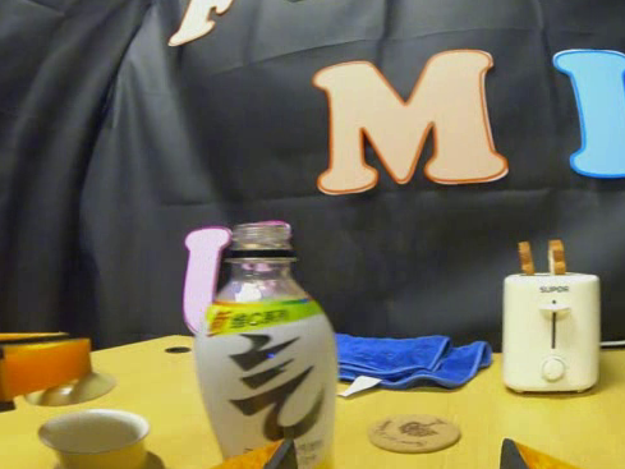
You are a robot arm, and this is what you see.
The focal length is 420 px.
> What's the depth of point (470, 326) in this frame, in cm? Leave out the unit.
62.4
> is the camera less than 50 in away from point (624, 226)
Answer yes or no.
yes
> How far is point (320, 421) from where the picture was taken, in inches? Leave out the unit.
5.6
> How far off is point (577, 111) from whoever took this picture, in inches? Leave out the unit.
21.8
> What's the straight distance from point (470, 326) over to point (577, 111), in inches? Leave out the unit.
18.1
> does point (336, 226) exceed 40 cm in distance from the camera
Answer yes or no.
yes
